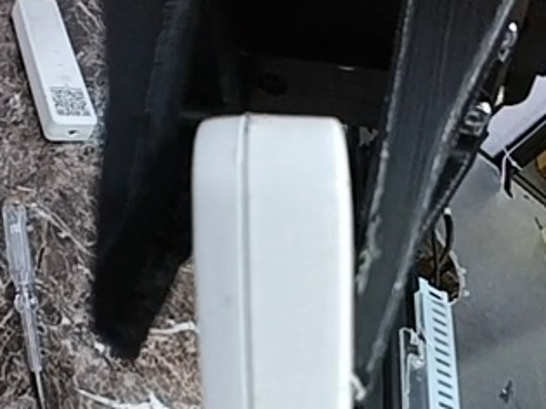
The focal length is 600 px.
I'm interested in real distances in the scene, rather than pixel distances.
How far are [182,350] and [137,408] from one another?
0.171ft

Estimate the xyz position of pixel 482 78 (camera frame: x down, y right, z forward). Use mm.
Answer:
(-19, 30, 81)

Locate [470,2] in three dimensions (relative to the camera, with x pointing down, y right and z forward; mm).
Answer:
(-30, 28, 80)

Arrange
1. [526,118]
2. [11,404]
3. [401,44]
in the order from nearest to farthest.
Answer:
[401,44]
[11,404]
[526,118]

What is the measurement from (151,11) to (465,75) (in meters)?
0.046

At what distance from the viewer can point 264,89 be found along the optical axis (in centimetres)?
13.9

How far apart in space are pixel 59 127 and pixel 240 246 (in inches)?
14.44

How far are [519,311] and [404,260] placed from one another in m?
0.623

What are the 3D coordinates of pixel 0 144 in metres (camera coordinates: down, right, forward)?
(-0.043, -0.181, 0.370)

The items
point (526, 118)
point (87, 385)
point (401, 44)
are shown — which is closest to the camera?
point (401, 44)

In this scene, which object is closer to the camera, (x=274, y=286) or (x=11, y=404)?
(x=274, y=286)

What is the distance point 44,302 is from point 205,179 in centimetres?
30.0

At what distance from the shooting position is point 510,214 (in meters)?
0.768

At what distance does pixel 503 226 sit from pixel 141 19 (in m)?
0.723

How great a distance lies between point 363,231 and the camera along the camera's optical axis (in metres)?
0.074

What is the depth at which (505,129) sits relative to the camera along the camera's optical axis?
0.821 m

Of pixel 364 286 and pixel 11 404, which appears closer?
pixel 364 286

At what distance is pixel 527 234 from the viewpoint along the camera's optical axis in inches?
30.21

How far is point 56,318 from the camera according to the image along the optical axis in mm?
320

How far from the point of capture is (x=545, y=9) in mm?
121

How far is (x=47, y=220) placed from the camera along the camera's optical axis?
356mm

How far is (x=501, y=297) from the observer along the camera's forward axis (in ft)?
2.040
